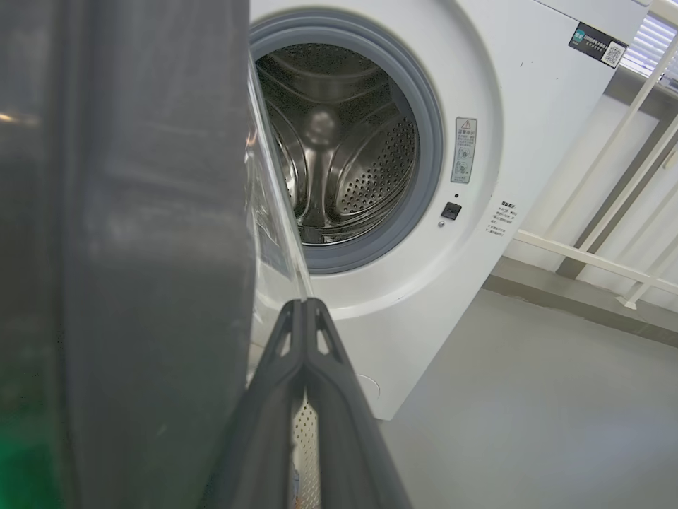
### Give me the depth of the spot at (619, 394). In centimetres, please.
101.4 centimetres

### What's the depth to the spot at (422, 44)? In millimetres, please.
363 millimetres

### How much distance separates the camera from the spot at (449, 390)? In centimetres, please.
81.7 centimetres

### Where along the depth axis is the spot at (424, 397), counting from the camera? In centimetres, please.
77.4 centimetres

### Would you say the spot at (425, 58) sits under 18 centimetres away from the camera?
nope

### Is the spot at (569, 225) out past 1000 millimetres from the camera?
yep

